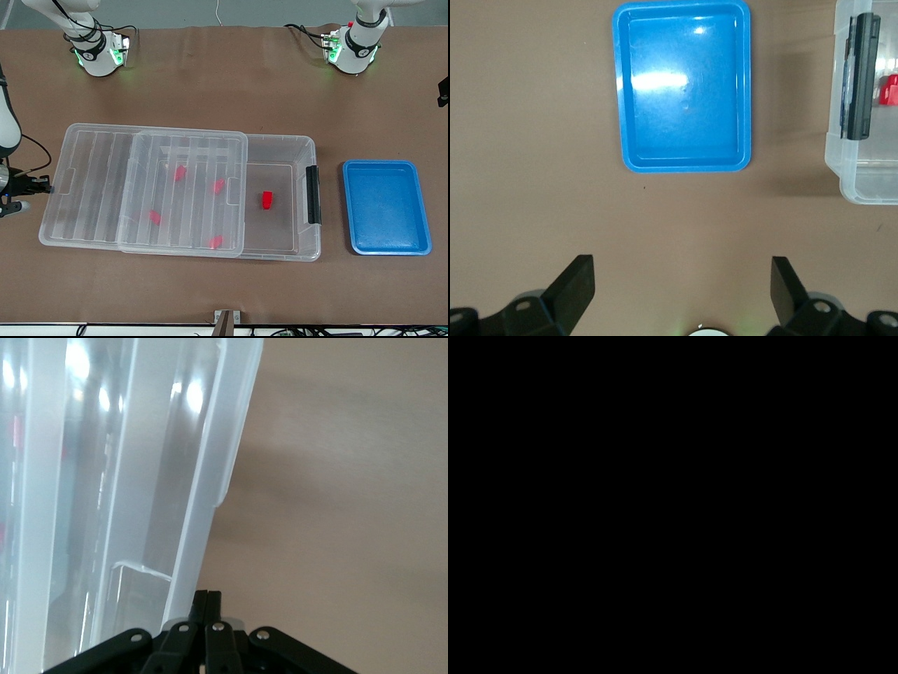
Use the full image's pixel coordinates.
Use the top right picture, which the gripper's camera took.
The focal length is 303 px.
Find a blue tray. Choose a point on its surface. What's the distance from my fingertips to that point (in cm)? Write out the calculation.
Where the fingertips would meet: at (682, 274), depth ≈ 16.4 cm
Blue tray: at (683, 96), depth ≈ 62.0 cm
Forward = object depth − fingertip depth = 62.0 − 16.4 = 45.6 cm
Right of the fingertips ≈ -2.6 cm
Down from the fingertips ≈ -19.5 cm
Total distance = √(forward² + right² + down²) = √(45.6² + (-2.6)² + (-19.5)²) = 49.7 cm
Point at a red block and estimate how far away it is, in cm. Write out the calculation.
Location: (893, 90)
Edges: (893, 73), (893, 105)
Span in pixels = 105 − 73 = 32 px
Real span ≈ 5.8 cm
Depth = focal length × real span ÷ span in pixels = 303 × 5.8 ÷ 32 = 54.9 cm
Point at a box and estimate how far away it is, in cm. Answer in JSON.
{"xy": [854, 187], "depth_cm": 46.7}
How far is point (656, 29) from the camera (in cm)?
59.7
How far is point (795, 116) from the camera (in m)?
0.616
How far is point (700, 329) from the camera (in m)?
0.726
